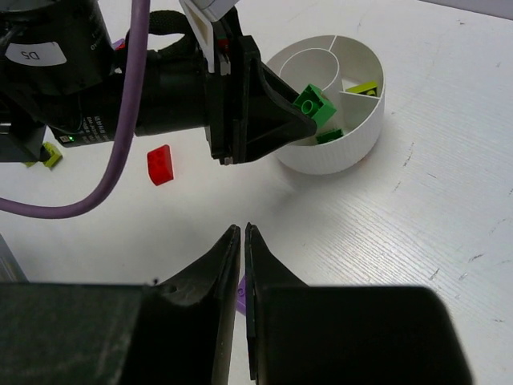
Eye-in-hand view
| the green lego at (x=316, y=106) fingertip range | 0.183m |
